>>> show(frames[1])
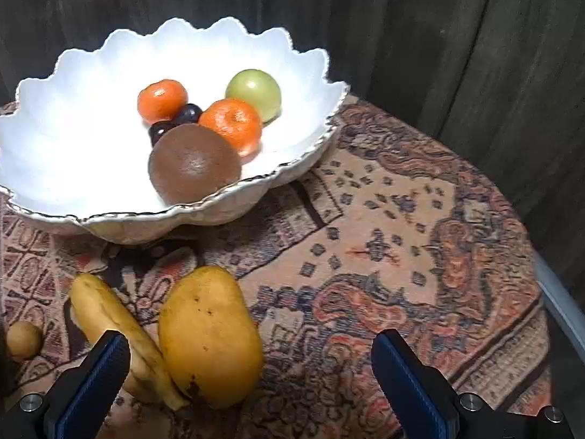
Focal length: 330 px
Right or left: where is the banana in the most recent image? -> left
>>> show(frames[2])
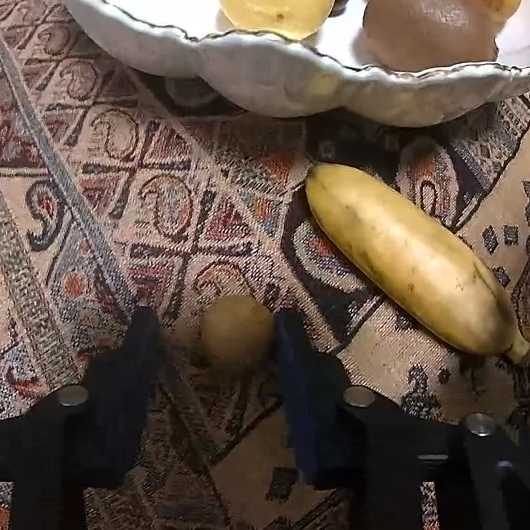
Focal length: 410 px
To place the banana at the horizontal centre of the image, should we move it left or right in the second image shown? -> left
